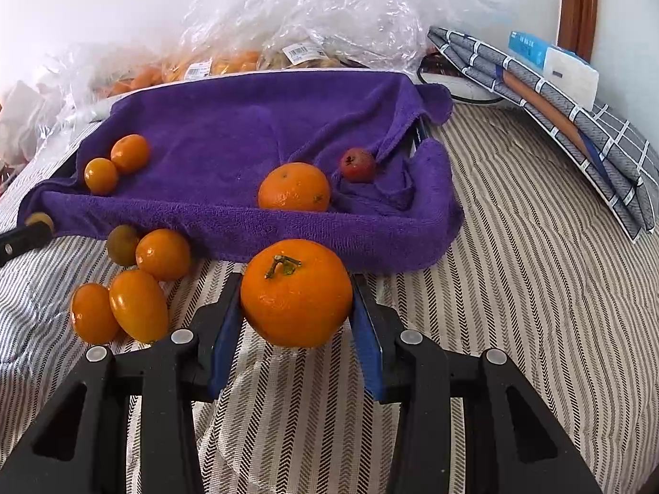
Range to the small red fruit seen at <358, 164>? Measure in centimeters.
~18.2 cm
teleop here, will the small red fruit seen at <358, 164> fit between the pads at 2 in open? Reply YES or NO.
YES
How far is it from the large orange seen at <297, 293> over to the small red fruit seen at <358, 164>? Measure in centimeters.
~11.2 cm
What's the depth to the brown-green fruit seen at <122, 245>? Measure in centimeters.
~16.2 cm
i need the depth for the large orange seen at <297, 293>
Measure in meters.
~0.093 m
